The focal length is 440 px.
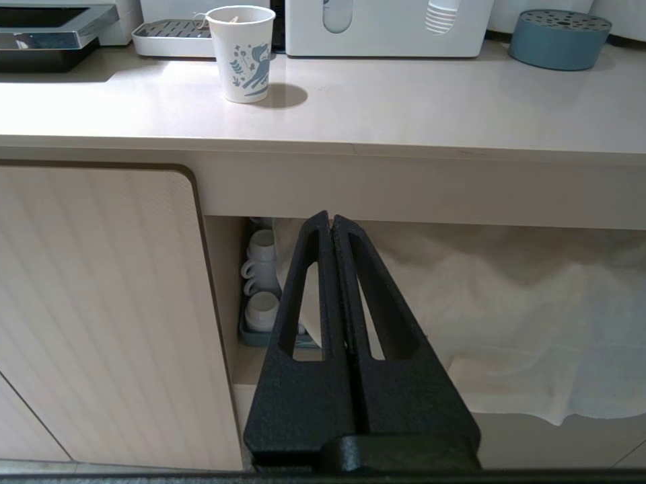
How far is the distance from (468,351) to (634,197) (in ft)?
1.287

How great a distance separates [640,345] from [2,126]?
1.008 m

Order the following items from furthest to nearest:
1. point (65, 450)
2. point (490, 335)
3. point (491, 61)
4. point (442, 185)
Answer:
point (65, 450)
point (490, 335)
point (491, 61)
point (442, 185)

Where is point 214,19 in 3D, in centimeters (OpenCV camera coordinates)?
(-11.7, -24.0, 46.4)

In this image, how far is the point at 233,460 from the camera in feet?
3.088

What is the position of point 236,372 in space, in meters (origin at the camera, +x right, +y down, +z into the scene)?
(-0.157, 0.237, 0.779)

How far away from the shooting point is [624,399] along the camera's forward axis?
2.609 ft

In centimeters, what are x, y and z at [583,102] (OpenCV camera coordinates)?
(31.4, -16.9, 54.8)

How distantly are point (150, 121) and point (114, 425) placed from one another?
671 mm

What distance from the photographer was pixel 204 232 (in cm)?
51.8

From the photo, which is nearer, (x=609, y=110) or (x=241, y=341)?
(x=609, y=110)

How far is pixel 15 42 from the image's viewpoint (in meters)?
0.498

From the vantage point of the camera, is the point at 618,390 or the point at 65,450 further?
the point at 65,450

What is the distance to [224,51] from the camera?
1.510 feet

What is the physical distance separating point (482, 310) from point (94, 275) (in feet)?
2.000

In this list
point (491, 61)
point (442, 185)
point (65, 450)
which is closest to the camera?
point (442, 185)

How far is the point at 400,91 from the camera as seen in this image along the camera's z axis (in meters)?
0.547

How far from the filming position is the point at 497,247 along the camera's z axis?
766 millimetres

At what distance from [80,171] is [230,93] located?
0.612ft

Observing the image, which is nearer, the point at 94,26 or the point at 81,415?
the point at 94,26

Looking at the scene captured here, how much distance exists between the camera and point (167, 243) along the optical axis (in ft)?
1.703

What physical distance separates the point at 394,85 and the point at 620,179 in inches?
10.71

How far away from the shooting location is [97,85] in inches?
20.75
